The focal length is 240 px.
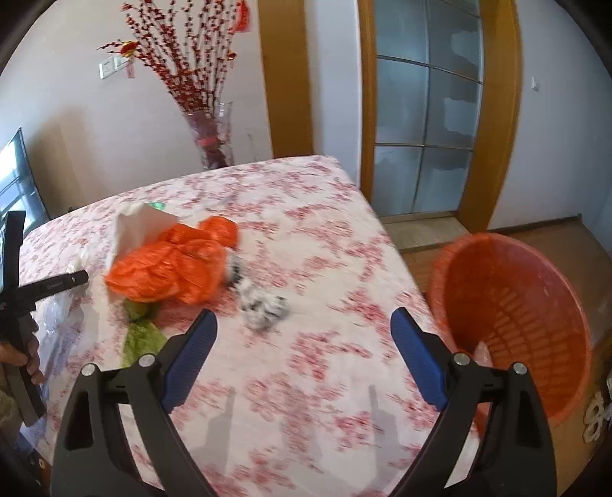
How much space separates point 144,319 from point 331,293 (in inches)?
7.00

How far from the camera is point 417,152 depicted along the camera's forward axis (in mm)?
1234

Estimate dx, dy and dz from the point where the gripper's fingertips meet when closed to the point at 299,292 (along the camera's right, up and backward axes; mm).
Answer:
(-6, -2, -82)

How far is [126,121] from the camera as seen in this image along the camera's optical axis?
65.0 cm

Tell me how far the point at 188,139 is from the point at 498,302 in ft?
3.512

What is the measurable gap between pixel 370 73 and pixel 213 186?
0.736m

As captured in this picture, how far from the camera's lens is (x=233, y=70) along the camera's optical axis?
0.617 m

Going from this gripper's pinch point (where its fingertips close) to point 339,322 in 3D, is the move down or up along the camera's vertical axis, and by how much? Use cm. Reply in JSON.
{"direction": "down", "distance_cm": 2.3}

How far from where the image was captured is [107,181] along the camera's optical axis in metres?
0.787

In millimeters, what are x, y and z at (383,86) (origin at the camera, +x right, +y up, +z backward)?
(416, 855, -964)

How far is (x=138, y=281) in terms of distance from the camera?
0.167m

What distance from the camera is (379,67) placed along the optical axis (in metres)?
0.891

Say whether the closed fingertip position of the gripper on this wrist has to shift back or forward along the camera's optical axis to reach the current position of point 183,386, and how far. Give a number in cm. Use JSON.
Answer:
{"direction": "back", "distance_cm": 6.4}

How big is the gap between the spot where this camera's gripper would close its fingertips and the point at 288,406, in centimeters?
7.1

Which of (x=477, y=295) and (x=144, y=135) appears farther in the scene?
(x=144, y=135)

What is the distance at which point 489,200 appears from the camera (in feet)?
3.864

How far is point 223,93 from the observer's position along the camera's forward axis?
67.0 centimetres

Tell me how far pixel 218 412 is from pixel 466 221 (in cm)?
187.9

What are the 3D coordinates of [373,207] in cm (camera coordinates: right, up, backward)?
(45.4, 27.5, -147.4)

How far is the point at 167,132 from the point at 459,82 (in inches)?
62.95

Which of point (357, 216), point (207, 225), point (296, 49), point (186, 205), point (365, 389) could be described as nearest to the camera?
point (365, 389)

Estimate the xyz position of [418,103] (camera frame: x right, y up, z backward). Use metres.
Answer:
(0.646, 0.827, -1.026)

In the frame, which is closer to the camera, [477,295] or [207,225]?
[207,225]

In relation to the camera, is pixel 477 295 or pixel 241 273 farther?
pixel 477 295

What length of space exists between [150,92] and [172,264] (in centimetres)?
88.8

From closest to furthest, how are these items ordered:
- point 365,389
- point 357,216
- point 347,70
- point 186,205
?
point 365,389 < point 357,216 < point 186,205 < point 347,70

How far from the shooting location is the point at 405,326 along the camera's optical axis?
0.284ft
